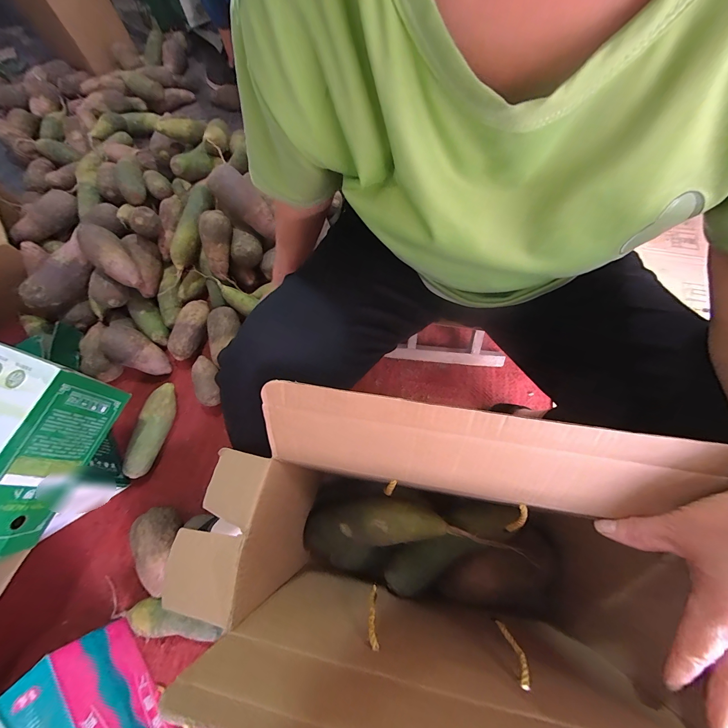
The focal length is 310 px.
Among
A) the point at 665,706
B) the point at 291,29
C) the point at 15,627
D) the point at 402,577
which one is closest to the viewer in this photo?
the point at 291,29

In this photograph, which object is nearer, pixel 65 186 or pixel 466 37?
pixel 466 37

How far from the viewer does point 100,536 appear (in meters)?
0.596

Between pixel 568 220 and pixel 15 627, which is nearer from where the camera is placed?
pixel 568 220

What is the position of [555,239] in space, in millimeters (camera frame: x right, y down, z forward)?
(148, -96, 240)

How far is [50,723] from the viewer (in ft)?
1.331

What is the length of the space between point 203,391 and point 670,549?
70.6cm

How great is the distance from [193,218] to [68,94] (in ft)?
3.295

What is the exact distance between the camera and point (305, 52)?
0.194m

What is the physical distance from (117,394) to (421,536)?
0.564 m

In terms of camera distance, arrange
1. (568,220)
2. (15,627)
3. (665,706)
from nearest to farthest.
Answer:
(568,220) < (665,706) < (15,627)

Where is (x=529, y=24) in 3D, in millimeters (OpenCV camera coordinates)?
(78, -161, 146)

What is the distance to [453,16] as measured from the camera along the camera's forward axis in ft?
0.491

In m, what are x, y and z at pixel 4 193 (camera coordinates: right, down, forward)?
(-0.925, -0.439, 0.794)

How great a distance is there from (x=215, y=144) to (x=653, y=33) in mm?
838

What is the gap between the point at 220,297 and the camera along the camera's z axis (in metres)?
0.759

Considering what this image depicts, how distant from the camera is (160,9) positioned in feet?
3.852

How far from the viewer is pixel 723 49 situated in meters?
0.133

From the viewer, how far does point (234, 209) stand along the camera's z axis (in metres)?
0.693

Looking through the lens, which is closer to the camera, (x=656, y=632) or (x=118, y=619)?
(x=656, y=632)

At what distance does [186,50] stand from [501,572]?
75.34 inches

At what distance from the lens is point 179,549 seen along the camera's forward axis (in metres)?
0.291

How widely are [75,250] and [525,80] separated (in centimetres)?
94.4
